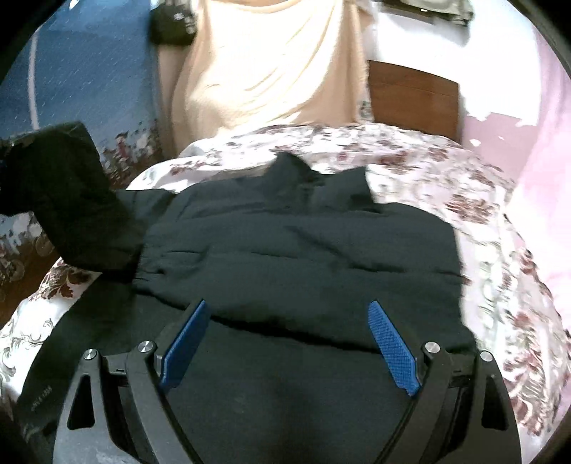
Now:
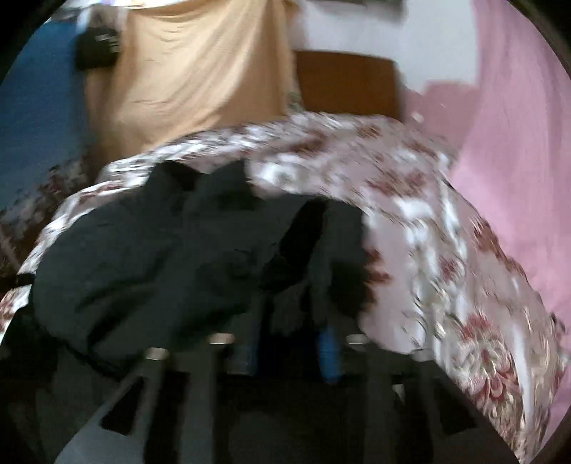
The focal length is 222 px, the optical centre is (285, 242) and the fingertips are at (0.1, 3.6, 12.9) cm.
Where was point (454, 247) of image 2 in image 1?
[509, 266]
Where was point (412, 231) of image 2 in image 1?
[482, 249]
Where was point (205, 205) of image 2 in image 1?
[338, 201]
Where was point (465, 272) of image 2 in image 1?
[517, 285]
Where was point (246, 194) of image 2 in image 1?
[369, 198]
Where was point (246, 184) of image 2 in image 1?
[368, 190]
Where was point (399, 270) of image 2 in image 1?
[475, 276]
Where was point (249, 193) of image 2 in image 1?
[371, 198]
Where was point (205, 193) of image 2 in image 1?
[338, 190]
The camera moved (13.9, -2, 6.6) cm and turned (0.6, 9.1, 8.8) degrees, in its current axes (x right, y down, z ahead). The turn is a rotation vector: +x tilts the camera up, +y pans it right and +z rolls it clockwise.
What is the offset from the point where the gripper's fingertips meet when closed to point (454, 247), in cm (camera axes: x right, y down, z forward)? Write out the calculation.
Same point in image 1: (509, 266)
Lens distortion: too large to triangulate
Estimated depth ≈ 24.6 cm
Right of the camera ≈ 23.8 cm
Down from the camera ≈ 0.7 cm
From the fingertips = (right, down, depth) − fingertips = (23.8, 0.7, 24.6) − (0.1, 3.6, 12.9) = (23.7, -2.9, 11.7) cm
Would closing now pinch that exact spot? no
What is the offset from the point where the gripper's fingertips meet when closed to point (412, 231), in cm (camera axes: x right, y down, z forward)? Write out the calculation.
Same point in image 1: (482, 249)
Lens distortion: too large to triangulate
Estimated depth ≈ 29.9 cm
Right of the camera ≈ 19.4 cm
Down from the camera ≈ -1.7 cm
From the fingertips = (right, down, depth) − fingertips = (19.4, -1.7, 29.9) − (0.1, 3.6, 12.9) = (19.3, -5.3, 17.0) cm
Would closing now pinch that exact spot? no
